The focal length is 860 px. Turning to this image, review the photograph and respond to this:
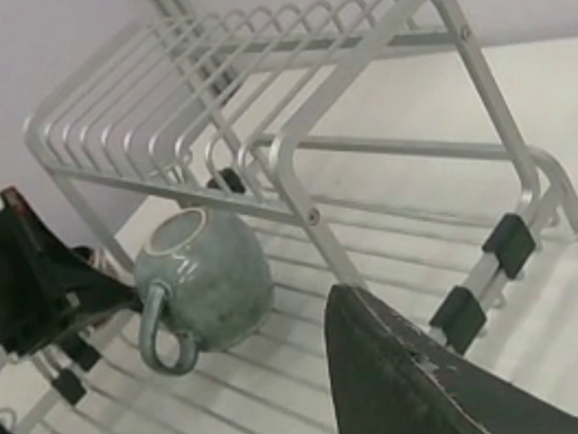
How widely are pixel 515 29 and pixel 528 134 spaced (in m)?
0.157

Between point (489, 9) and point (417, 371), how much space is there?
78.6cm

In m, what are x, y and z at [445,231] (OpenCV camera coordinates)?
(0.120, 0.011, 0.690)

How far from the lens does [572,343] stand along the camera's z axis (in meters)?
0.559

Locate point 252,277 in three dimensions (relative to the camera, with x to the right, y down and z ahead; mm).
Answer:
(-28, 44, 631)

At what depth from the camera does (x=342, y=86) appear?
0.430 metres

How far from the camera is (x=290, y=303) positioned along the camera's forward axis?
0.718 meters

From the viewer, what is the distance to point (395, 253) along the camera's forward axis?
2.300 ft

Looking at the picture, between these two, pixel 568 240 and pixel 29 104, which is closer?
pixel 568 240

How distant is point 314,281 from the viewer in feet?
2.368

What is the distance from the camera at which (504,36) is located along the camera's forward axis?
85.4 centimetres

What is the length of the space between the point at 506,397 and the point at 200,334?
527mm

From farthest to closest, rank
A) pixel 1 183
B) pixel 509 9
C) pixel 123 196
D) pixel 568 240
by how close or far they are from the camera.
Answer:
pixel 123 196 > pixel 1 183 > pixel 509 9 > pixel 568 240

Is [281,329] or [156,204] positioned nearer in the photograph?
[281,329]

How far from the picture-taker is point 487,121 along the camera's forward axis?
777 millimetres

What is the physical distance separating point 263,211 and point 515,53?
1.566ft

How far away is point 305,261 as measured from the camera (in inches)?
29.48

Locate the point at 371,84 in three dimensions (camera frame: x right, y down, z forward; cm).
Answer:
(8.5, -14.1, 92.9)

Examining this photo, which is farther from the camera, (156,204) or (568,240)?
(156,204)

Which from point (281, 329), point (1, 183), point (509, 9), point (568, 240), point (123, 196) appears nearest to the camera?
point (568, 240)

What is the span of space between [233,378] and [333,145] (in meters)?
0.200

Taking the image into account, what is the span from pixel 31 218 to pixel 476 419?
49.2 cm

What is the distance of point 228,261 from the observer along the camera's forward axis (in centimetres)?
61.7
